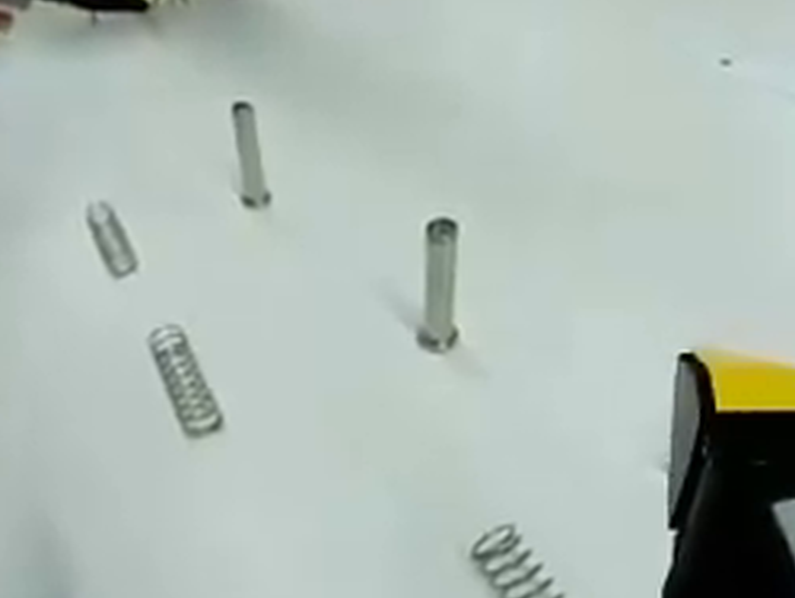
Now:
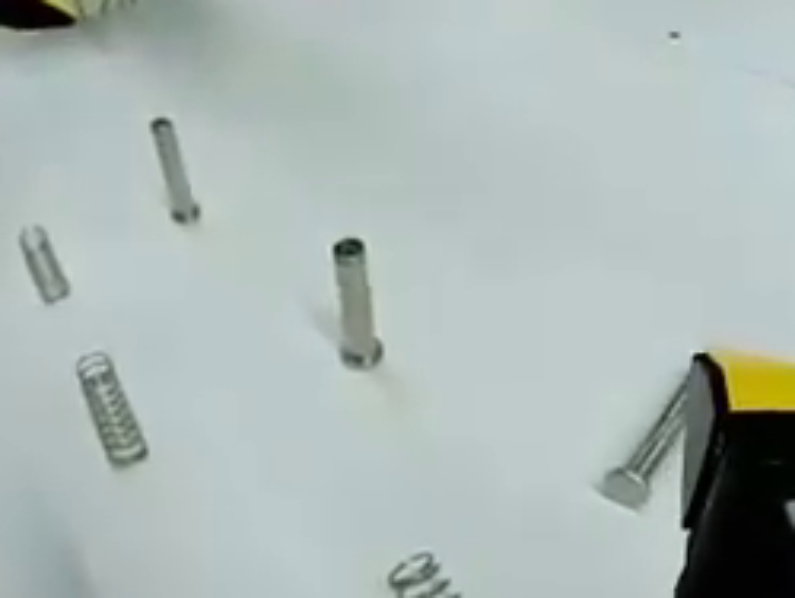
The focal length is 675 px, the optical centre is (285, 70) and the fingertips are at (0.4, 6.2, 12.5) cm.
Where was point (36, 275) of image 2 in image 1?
[103, 249]
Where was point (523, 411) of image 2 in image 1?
[593, 396]
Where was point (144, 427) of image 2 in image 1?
[219, 399]
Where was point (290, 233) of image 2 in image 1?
[366, 221]
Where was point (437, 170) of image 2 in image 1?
[506, 170]
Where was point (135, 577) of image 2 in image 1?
[206, 549]
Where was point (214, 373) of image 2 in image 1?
[290, 350]
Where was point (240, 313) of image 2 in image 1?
[315, 294]
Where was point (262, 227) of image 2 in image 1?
[336, 215]
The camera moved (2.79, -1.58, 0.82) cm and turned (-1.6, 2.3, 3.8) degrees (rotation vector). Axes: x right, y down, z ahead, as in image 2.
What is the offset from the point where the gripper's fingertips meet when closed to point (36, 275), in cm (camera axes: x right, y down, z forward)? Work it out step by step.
Match in image 1: (103, 249)
Lens distortion: too large to triangulate
Depth: about 32.3 cm
Right of the camera: about -12.9 cm
Down from the camera: about 10.7 cm
From the fingertips = (right, down, depth) - fingertips = (-12.9, 10.7, 32.3) - (0.4, 6.2, 12.5) = (-13.3, 4.5, 19.8) cm
Is that point where the fingertips would close? no
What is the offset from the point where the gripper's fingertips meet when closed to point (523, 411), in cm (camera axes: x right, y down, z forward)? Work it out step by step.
Match in image 1: (593, 396)
Lens distortion: large, but it mostly cancels out here
With the camera's turn undone = (593, 396) rotated by (1.6, -2.3, -3.8) degrees = (577, 348)
Shift in y = 348 - 411 = -63 px
Pixels from centre = 348 - 70 = 278 px
Depth = (focal length * move down - pixels from centre * move ahead) / shift = (675 * (-1.58) - 278 * 0.82) / (-63) = (-1066.5 - 227.96) / (-63) = -1294.46 / (-63) = 20.5 cm
Right of the camera: about 8.4 cm
Down from the camera: about 12.0 cm
From the fingertips = (right, down, depth) - fingertips = (8.4, 12.0, 20.5) - (0.4, 6.2, 12.5) = (8.0, 5.8, 8.0) cm
Is that point where the fingertips would close? no
